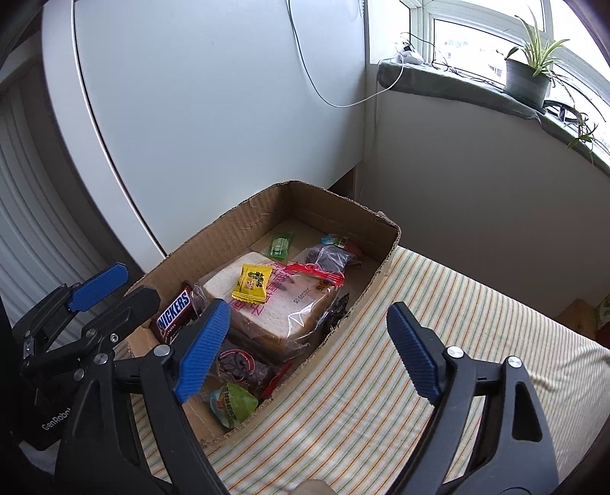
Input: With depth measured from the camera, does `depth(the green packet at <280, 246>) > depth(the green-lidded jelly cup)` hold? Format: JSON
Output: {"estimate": "yes"}
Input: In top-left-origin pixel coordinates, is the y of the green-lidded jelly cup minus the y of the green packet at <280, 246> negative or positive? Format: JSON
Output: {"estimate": "positive"}
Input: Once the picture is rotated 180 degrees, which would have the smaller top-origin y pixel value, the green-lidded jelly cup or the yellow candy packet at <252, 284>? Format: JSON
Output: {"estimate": "the green-lidded jelly cup"}
